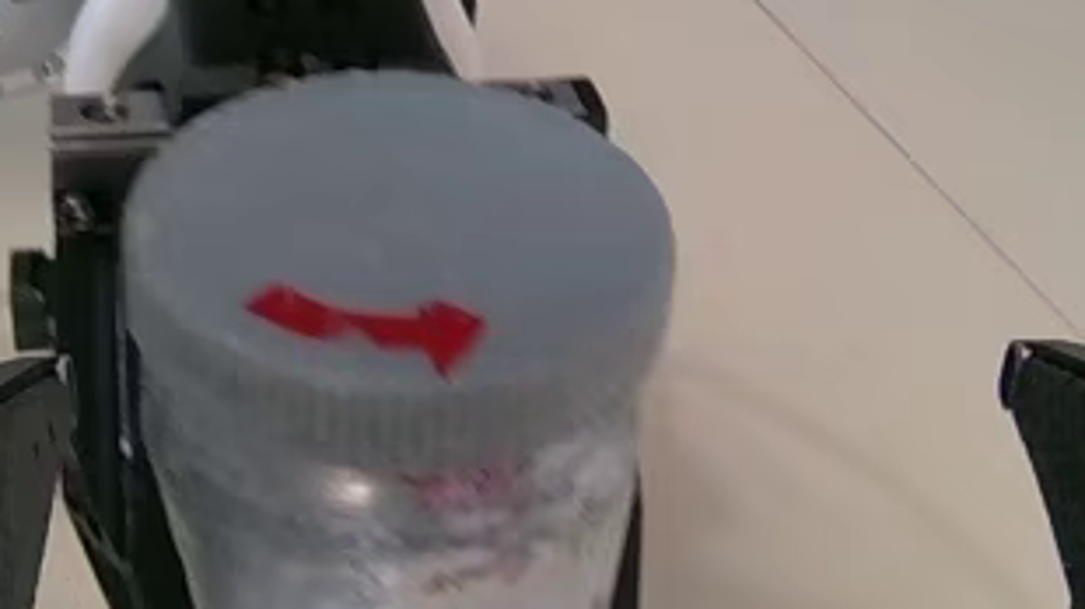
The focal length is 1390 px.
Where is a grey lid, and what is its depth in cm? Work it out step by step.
Pixel: (386, 271)
Edge pixels: (124, 269), (670, 269)
Apparent size = 670 - 124 = 546 px
Actual size: about 4.1 cm
Distance = focal length * actual size / apparent size = 1390 * 4.1 / 546 = 10.4 cm
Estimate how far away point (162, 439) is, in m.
0.106
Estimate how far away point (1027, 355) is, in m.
0.104
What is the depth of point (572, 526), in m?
0.109
